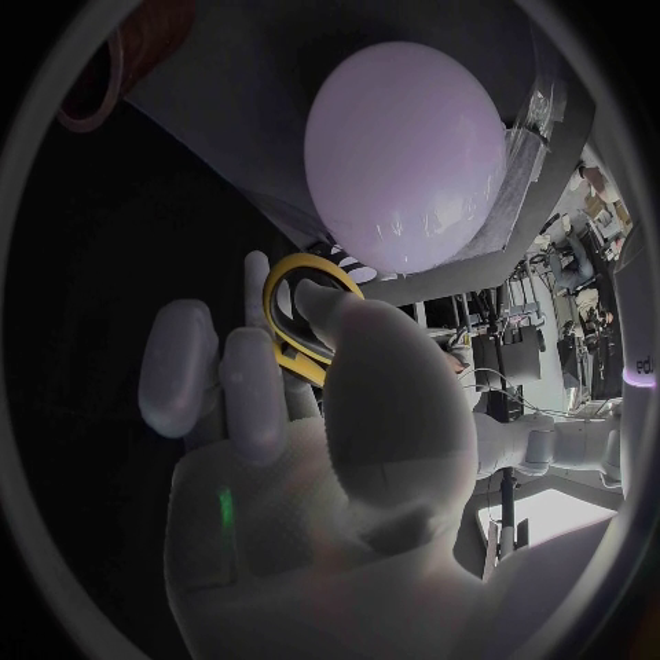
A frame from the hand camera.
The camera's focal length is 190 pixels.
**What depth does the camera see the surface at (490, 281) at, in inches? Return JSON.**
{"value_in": 18.6}

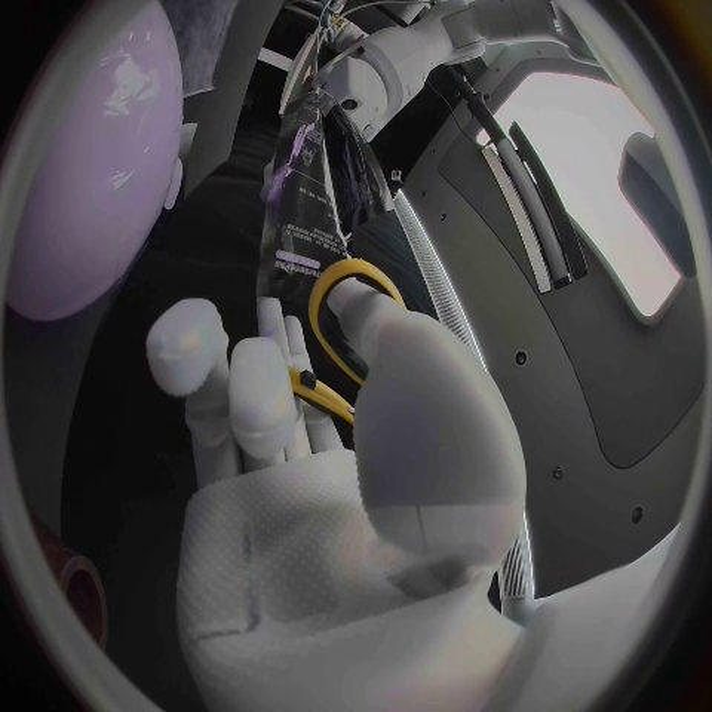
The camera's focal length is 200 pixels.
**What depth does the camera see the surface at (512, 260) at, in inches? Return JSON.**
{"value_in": 45.2}

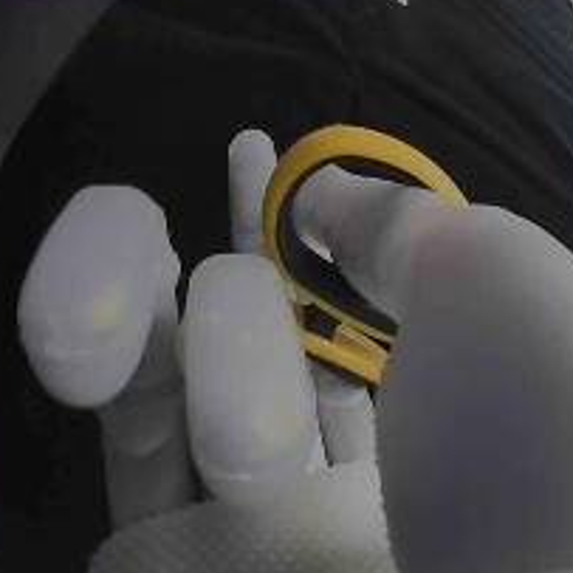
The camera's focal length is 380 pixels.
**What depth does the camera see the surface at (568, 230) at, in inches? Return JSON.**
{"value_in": 37.0}

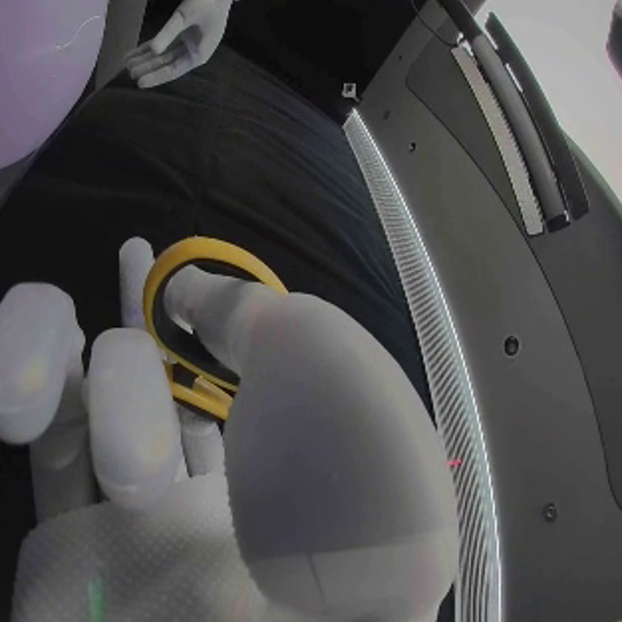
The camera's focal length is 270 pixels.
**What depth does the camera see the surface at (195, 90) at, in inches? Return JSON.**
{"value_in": 48.0}

